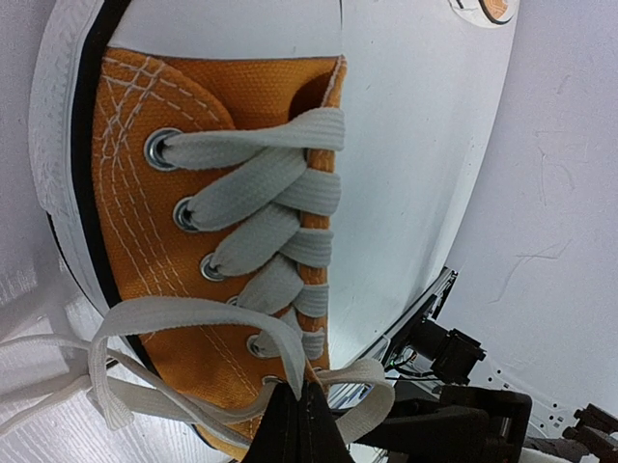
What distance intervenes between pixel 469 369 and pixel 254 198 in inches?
20.63

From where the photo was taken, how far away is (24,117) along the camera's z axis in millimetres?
61

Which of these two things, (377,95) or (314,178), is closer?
(314,178)

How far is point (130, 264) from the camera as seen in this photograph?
0.234 ft

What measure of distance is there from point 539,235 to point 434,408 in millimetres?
558

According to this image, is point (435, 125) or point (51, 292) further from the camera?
point (435, 125)

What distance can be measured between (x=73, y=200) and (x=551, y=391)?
871 mm

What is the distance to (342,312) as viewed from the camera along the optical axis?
286mm

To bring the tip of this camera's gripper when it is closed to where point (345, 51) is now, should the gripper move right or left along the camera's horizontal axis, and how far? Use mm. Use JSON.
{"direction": "right", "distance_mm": 21}

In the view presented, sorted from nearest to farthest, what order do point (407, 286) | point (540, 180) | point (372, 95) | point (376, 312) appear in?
point (372, 95), point (376, 312), point (407, 286), point (540, 180)

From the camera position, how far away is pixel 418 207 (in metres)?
0.33

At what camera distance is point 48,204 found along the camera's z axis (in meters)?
0.06

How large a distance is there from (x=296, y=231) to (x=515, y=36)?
648 millimetres

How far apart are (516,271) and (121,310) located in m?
0.69

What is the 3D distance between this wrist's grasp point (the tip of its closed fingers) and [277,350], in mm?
16

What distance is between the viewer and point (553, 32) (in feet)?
1.33

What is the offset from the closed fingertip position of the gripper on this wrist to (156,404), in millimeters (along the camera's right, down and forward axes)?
(-51, 11, 3)

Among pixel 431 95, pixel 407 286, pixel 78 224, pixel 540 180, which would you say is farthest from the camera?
pixel 540 180

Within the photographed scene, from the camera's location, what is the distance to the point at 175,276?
0.08m

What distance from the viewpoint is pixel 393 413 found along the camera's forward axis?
0.469ft

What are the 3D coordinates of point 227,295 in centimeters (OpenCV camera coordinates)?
(-2.0, 1.9, 8.8)

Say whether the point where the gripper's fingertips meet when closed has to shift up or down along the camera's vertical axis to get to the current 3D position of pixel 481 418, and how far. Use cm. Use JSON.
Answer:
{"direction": "down", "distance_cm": 2.3}

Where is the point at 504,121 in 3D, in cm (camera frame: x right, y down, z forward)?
(38.2, -19.7, 51.5)

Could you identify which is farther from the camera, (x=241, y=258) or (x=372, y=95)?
(x=372, y=95)

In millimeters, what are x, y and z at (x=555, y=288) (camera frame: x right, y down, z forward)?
(509, 126, 512)

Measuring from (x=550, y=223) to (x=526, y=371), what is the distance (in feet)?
1.14

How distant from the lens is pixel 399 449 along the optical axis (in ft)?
0.34
